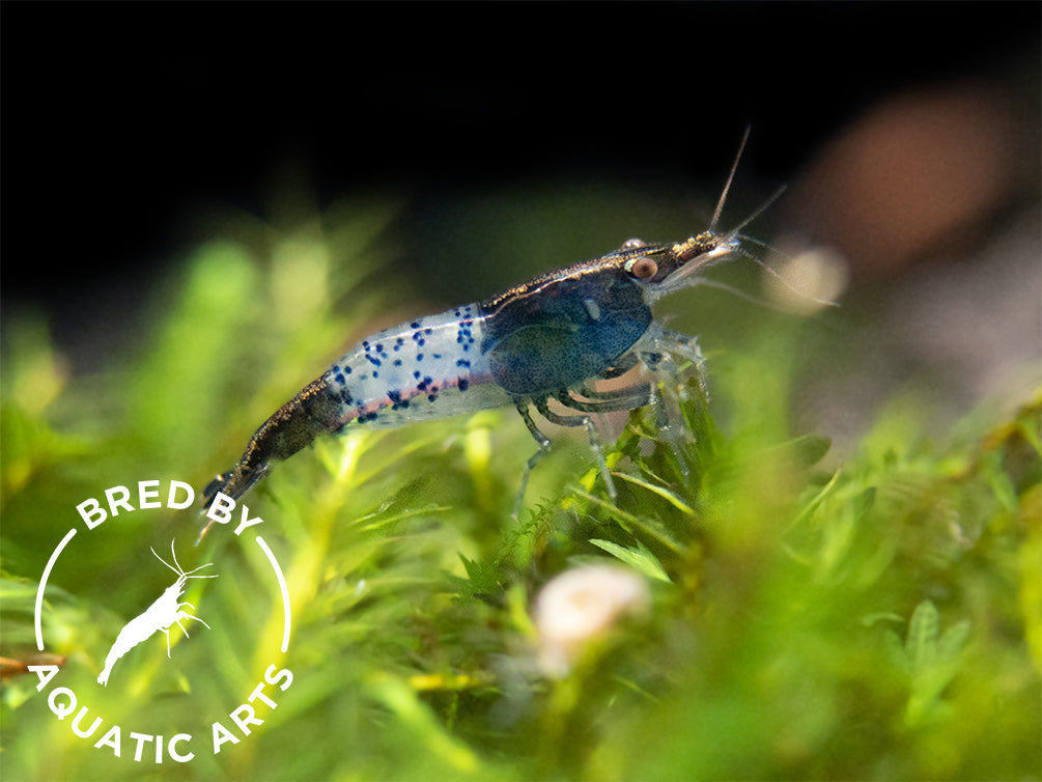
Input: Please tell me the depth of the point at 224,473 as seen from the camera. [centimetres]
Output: about 3.6 cm
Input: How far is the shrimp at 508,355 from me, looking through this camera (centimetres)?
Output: about 3.9 cm
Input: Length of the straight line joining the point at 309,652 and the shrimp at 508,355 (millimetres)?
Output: about 17 mm
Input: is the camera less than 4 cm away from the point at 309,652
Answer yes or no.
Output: yes
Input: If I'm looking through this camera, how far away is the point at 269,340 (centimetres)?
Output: about 4.3 cm
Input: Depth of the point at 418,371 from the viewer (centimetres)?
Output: about 4.0 cm
